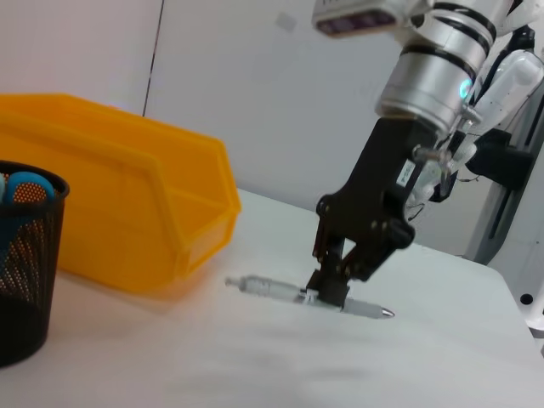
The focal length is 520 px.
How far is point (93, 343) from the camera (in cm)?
35.0
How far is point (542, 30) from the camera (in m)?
2.097
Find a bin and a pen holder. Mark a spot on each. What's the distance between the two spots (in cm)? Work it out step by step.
Bin: pixel (111, 213), depth ≈ 40.0 cm
Pen holder: pixel (25, 256), depth ≈ 29.4 cm
Difference across the image ≈ 2.8 cm
Depth difference = 40.0 - 29.4 = 10.6 cm
Straight-line distance = √(difference across the image² + depth difference²) = √(2.8² + 10.6²) = 11.0 cm
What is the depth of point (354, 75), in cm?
76.2
